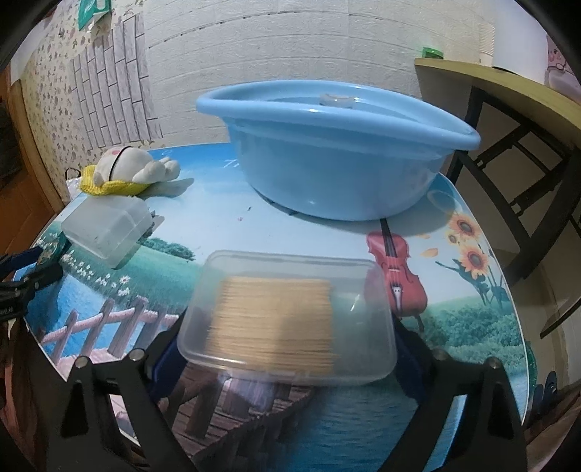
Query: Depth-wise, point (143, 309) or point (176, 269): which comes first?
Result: point (143, 309)
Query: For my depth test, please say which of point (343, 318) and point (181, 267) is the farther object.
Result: point (181, 267)
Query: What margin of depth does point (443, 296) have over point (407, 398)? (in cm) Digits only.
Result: 4.2
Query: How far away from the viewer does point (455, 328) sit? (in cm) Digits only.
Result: 10.6
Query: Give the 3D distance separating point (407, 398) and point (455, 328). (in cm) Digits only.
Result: 5.7
